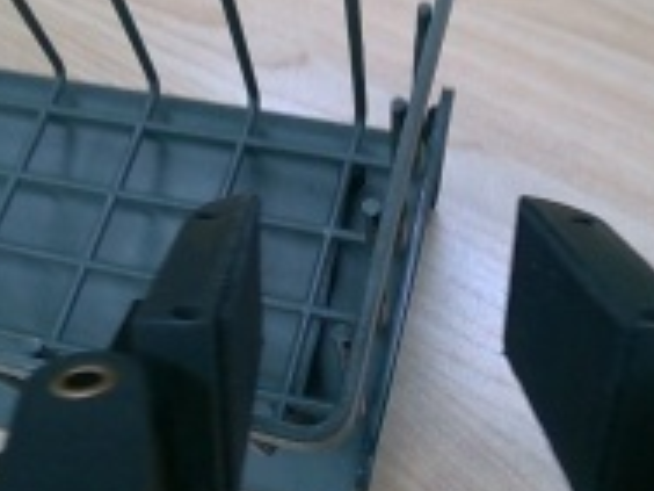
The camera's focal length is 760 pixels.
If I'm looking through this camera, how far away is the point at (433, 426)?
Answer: Approx. 0.197 metres.
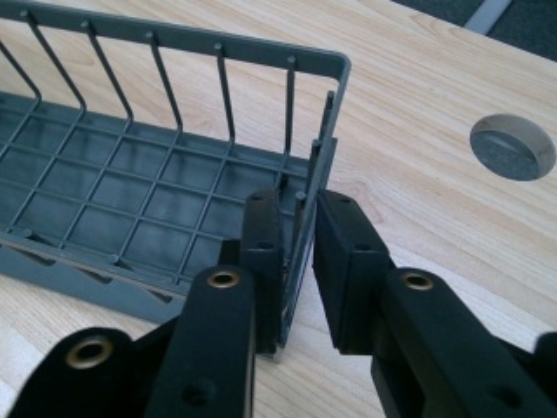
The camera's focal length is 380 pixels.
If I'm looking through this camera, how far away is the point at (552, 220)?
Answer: Approx. 0.214 metres.
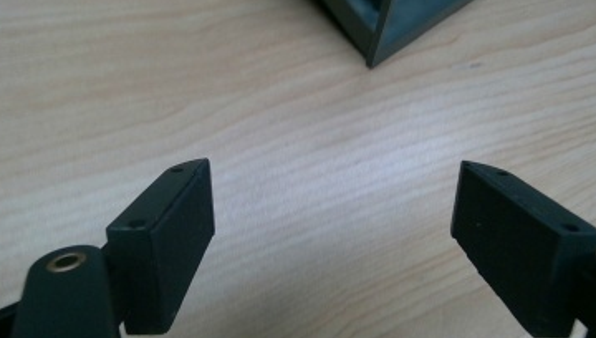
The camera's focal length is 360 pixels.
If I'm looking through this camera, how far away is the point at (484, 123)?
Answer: Approx. 0.179 metres.
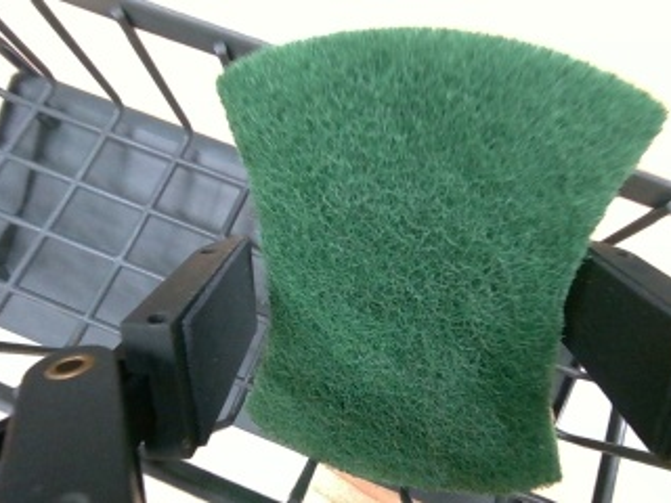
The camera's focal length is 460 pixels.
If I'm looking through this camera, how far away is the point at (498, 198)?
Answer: Approx. 0.078 metres.
